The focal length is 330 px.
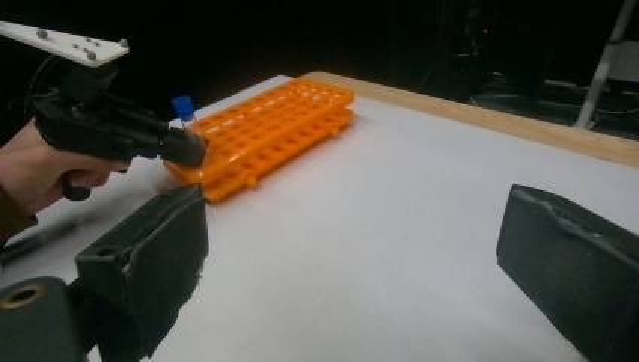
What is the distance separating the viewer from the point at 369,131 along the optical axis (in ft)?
1.458

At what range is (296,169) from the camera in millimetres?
395

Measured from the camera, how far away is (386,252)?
278mm

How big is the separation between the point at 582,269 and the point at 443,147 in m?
0.346

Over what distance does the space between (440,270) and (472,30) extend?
76.64 inches

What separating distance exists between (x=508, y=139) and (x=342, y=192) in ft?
0.703

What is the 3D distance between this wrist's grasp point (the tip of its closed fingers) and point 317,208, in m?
0.223

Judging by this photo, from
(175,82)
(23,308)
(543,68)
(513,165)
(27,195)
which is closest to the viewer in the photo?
(23,308)

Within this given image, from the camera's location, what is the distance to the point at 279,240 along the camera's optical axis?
0.998 feet

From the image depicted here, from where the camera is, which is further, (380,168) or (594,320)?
(380,168)

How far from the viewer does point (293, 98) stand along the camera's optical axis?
0.453 metres

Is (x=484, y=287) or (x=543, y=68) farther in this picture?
(x=543, y=68)

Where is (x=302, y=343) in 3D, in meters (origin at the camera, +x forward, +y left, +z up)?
(0.224, 0.011, -0.111)

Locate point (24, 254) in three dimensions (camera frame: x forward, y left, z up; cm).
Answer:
(33.3, 30.1, -7.5)

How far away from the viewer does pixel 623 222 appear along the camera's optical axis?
10.69 inches

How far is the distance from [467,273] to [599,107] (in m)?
1.848

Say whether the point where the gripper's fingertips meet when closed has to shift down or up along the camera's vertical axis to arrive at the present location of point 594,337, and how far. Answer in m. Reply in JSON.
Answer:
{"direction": "down", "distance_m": 0.023}

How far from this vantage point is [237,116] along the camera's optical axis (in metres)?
0.432

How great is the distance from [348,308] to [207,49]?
114.5 cm

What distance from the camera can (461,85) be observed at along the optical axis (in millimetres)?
1763

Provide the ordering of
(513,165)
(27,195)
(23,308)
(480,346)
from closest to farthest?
(23,308) → (480,346) → (27,195) → (513,165)

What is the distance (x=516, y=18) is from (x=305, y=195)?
1.834m

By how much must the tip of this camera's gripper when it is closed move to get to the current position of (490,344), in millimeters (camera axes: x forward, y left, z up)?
(95, -101, -96)

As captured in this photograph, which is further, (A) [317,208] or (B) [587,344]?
(A) [317,208]

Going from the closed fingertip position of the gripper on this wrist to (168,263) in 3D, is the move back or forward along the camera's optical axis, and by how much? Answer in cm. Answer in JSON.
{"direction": "back", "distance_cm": 4.1}

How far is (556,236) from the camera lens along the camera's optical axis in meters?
0.071

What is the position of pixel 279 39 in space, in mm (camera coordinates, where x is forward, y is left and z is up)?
(1436, 170, 623)
